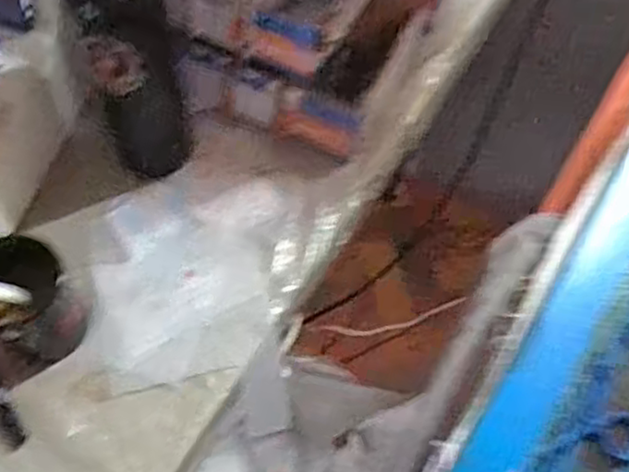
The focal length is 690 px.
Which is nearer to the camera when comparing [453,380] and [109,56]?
[453,380]

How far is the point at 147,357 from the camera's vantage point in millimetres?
621

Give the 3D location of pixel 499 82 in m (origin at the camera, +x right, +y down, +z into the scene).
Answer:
(0.283, -0.235, 1.135)

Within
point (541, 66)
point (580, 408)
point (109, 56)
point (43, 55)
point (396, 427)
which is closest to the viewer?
point (580, 408)

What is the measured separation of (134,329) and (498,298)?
1.063 feet

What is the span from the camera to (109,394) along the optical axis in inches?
23.77

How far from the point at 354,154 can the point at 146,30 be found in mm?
262

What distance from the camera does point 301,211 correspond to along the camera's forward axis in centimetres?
71.3

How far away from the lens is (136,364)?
0.617 meters

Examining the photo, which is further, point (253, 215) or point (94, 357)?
point (253, 215)

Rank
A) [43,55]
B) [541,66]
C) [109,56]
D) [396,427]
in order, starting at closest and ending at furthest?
[396,427] → [109,56] → [43,55] → [541,66]

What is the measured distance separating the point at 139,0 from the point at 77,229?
0.242 metres

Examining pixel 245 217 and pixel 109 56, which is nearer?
pixel 109 56

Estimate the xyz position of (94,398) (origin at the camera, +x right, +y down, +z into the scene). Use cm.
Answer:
(-19.8, 14.6, 60.1)

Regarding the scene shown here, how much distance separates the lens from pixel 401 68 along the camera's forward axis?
74.1cm

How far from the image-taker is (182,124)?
2.355 ft

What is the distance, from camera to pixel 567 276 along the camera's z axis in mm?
442

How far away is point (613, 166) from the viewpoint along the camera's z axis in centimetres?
48.7

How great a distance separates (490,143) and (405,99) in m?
0.445

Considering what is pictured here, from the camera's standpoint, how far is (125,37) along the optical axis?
1.800 feet

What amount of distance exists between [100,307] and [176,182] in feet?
0.532

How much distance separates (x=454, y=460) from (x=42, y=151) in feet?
1.704

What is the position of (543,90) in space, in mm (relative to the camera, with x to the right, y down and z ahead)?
(343, -217, 1111)
